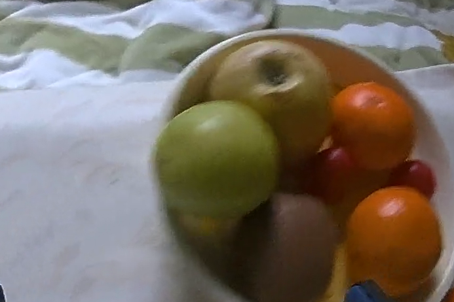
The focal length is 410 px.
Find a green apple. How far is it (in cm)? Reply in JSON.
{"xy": [216, 157], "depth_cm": 16.3}
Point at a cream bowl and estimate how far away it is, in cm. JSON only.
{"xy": [450, 184], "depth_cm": 22.2}
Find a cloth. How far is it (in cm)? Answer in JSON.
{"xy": [47, 223], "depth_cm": 21.6}
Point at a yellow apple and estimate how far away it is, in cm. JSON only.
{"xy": [272, 88], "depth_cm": 19.4}
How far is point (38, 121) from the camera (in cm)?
24.5
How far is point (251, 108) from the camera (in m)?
0.196
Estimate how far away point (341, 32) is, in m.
0.552
